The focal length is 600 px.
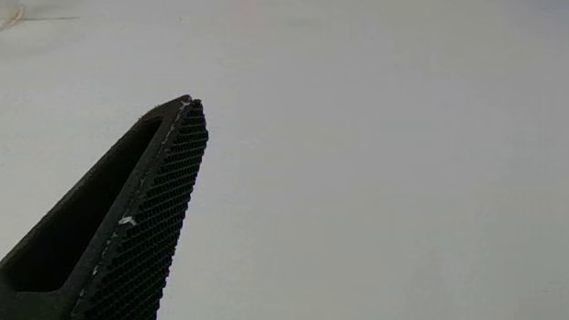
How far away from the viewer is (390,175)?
0.314 metres

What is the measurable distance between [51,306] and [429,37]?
0.380 meters

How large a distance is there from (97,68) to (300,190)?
201 mm

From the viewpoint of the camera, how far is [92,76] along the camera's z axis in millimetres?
431

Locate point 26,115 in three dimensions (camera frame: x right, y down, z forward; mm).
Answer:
(-159, -29, 404)

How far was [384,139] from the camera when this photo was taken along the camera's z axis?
1.107 ft

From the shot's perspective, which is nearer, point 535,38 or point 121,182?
point 121,182

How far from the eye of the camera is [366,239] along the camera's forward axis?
283 mm

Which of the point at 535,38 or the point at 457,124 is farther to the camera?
the point at 535,38

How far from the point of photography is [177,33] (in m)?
0.466

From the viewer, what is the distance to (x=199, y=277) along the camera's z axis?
0.922ft

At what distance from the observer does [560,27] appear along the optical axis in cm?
40.9

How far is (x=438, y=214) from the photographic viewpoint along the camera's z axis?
0.288 m

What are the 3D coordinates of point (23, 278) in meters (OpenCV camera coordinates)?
(-0.034, 0.016, 0.088)

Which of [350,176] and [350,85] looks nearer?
[350,176]

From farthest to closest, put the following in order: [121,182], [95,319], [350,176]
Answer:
[350,176] → [121,182] → [95,319]

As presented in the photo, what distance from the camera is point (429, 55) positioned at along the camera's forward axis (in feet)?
1.317

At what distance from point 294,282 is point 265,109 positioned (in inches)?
5.36

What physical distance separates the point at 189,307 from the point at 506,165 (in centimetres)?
17.3

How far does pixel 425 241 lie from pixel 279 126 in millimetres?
123

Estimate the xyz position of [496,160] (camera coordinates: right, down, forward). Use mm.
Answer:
(115, 1, 311)

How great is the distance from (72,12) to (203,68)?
0.158m

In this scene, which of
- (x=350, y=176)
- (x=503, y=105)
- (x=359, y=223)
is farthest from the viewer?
(x=503, y=105)
